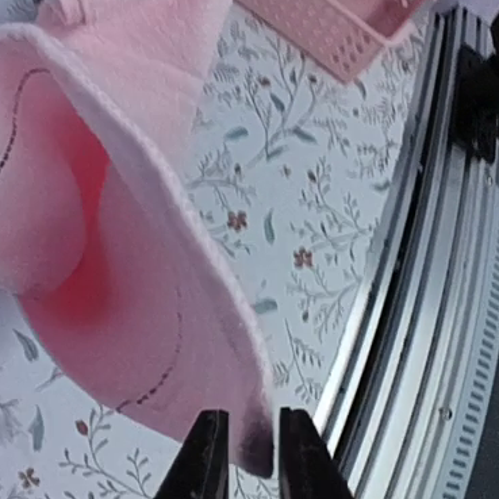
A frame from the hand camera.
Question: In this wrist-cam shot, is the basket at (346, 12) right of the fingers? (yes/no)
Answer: yes

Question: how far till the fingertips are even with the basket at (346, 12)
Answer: 15.1 in

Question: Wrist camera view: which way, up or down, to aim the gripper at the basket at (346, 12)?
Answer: up

